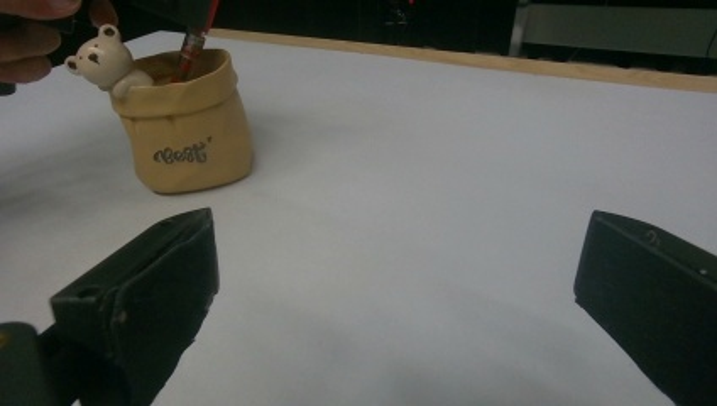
is the camera less than 5.9 in away from the pot located at (x=185, y=122)
Answer: No.
How far into the scene is the spot at (x=323, y=93), counting from the camera? Report lengths in inches. Number only.
Answer: 14.5
What's the spatial distance between the spot at (x=614, y=308) and the pot located at (x=185, y=122)? Report lengths in inches. Number only.
Answer: 9.0
How far does the spot at (x=660, y=137) lie from the point of view of this shot? Report lengths in inches. Number only.
Answer: 10.4
Where along the depth axis is the spot at (x=563, y=148), counting from the camera? Report lengths in inches. Number only.
Answer: 10.4
Please verify whether the lens is less than 1 in from the spot at (x=665, y=296).
Answer: No.
what depth is the spot at (x=614, y=308) at
Report lengths in inches. Number only.
Answer: 2.9
Report the depth value at the spot at (x=535, y=132). Report lengths in inches. Number only.
Answer: 11.1
